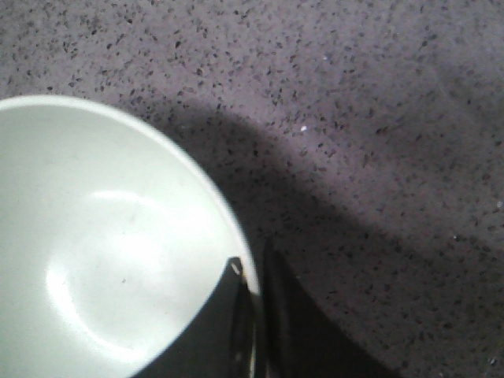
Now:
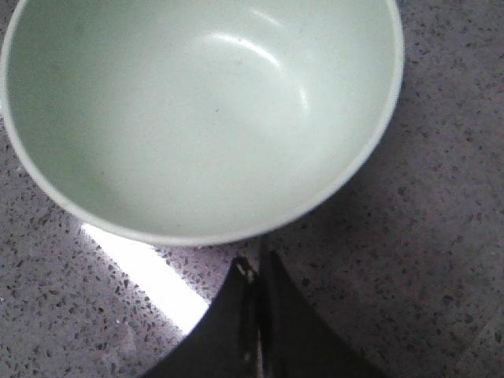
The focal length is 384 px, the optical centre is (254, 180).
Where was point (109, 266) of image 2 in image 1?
out of view
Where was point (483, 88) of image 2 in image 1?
[402, 188]
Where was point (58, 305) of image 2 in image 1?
out of view
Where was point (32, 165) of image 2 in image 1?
out of view
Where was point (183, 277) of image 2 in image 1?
out of view
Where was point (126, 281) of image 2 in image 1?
out of view
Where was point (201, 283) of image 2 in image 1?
out of view
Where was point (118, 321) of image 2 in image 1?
out of view
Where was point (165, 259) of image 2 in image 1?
out of view
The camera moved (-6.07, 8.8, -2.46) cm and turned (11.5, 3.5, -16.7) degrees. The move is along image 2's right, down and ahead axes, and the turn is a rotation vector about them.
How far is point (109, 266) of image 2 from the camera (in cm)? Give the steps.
Match in image 1: out of view, so can't triangulate
Depth ~ 16.1 cm
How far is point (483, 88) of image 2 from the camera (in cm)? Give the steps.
Match in image 1: (402, 188)
Lens distortion: small
Without the rotation = (402, 188) rotated by (-11.5, -3.5, 16.7) degrees = (361, 304)
Parallax in y = 304 - 88 = 216 px
Pixels from centre = 304 - 180 = 124 px
Depth = (focal length * move down - pixels from centre * move ahead) / parallax = (384 * 8.8 - 124 * (-2.46)) / 216 = (3379.2 - (-305.04)) / 216 = 3684.24 / 216 = 17.1 cm
